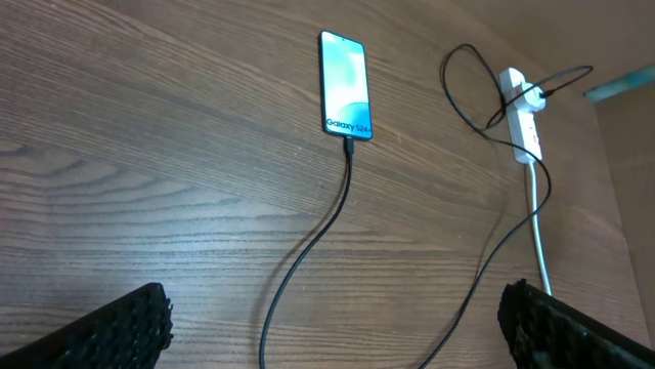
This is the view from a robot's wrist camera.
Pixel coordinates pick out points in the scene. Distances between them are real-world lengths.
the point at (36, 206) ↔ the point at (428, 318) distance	43.5 centimeters
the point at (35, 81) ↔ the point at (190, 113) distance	12.7 centimeters
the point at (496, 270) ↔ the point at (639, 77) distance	75.9 centimeters
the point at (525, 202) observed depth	63.2 centimeters
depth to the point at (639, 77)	86.3 centimeters
